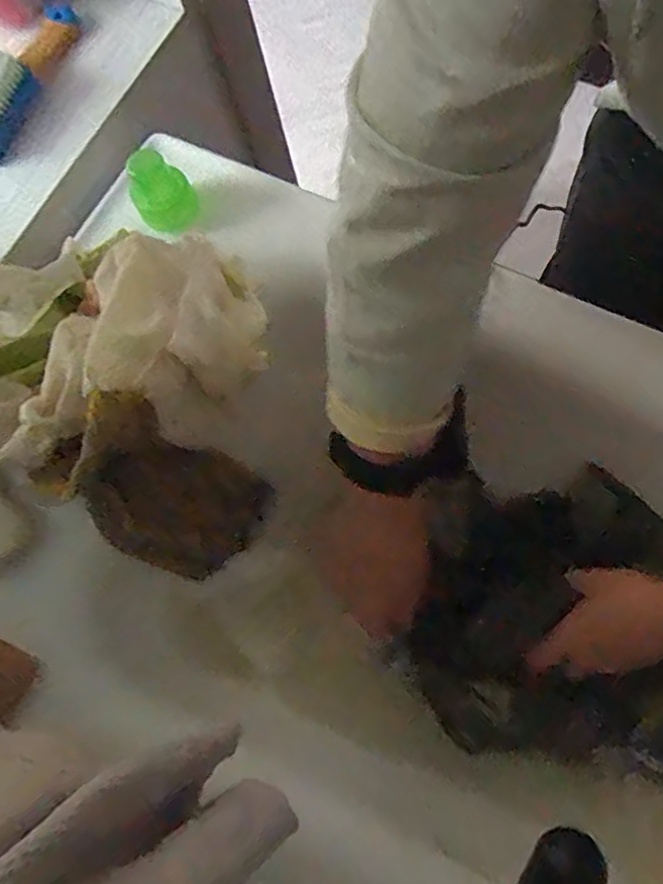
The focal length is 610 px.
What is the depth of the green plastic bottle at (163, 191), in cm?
45.4
